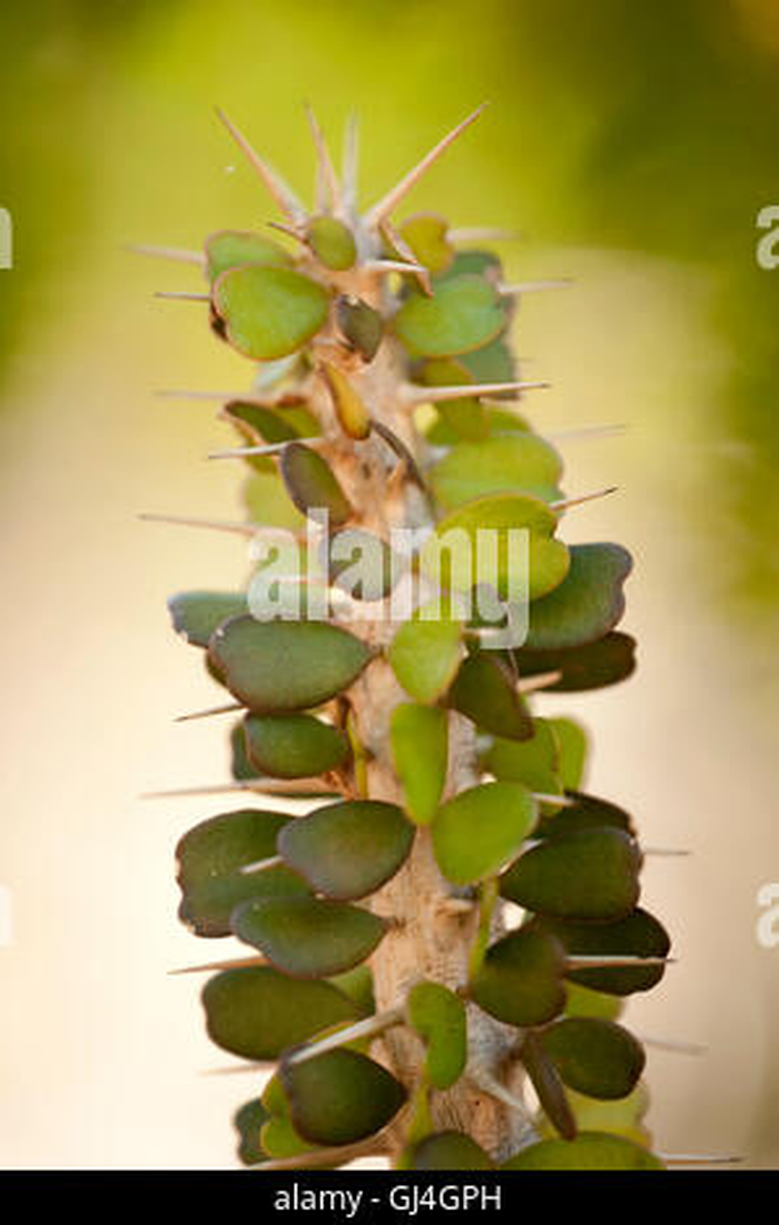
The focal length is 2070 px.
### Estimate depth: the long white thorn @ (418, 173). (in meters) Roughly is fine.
0.23

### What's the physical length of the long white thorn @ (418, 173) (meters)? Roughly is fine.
0.02

